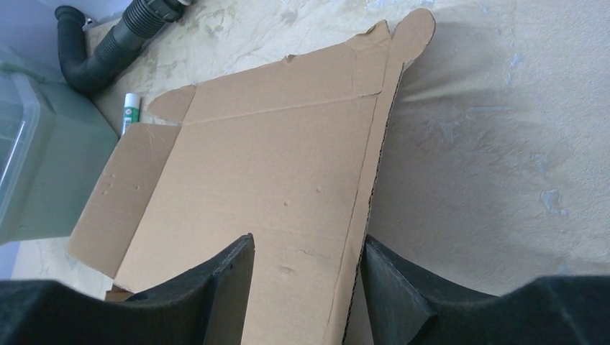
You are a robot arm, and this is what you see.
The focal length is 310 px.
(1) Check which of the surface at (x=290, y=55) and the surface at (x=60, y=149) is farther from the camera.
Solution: surface at (x=60, y=149)
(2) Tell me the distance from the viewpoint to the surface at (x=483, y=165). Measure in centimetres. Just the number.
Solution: 19.0
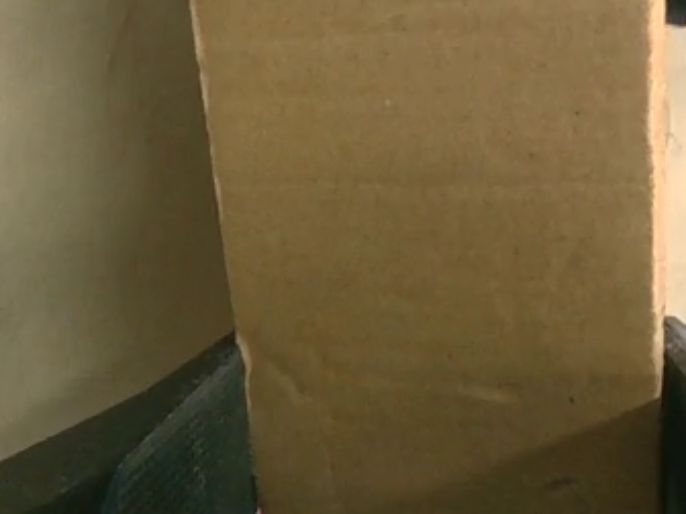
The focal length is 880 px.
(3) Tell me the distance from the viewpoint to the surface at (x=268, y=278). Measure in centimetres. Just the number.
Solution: 12.0
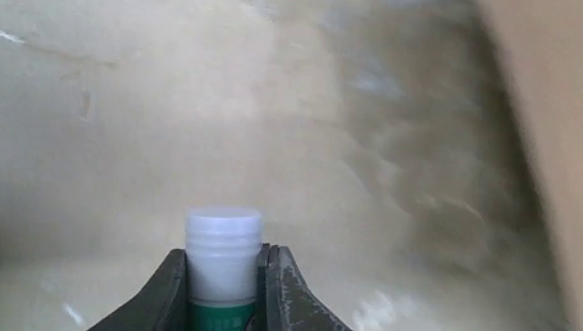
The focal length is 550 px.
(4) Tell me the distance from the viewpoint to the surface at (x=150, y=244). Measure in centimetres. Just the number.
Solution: 19.7
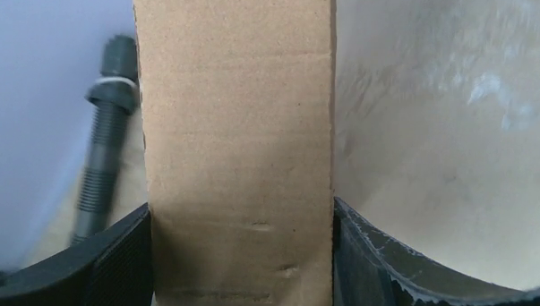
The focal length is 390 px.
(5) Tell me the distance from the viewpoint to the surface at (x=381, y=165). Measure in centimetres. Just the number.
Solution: 38.7
